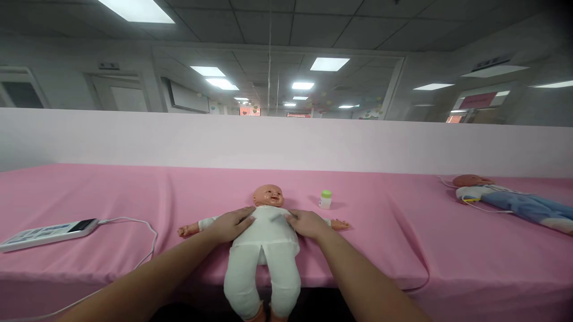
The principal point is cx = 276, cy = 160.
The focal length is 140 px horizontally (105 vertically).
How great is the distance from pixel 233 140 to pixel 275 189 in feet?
2.156

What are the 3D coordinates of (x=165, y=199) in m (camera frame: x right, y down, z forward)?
(-0.482, 0.225, 0.617)

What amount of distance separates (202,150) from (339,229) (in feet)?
3.241

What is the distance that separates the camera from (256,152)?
1.088 m

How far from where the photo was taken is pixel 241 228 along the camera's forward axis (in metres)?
0.393

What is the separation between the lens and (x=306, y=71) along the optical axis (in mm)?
2630

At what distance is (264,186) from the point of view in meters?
0.550

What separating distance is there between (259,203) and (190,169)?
740 mm

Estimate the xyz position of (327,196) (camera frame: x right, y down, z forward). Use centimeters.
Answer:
(19.8, 18.8, 56.2)

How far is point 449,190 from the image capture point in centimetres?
85.2

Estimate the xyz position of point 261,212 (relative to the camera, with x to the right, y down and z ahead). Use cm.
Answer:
(-4.9, 22.2, 45.9)

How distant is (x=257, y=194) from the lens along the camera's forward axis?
51.6cm

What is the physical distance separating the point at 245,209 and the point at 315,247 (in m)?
0.244

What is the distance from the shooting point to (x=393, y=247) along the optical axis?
399mm

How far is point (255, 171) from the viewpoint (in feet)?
3.618

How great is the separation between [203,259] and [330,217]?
405mm

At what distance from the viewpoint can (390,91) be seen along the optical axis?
7.638 ft
